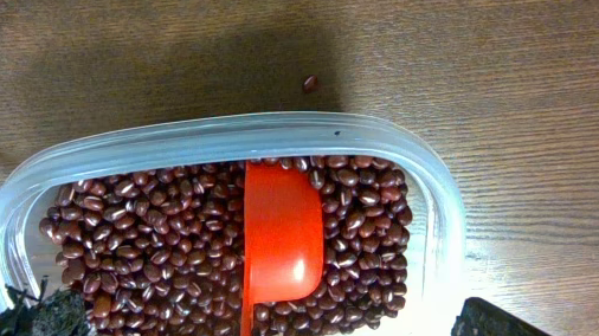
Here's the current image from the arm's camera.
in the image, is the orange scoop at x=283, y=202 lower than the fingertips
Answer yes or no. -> no
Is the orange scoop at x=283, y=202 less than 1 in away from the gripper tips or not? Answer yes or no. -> no
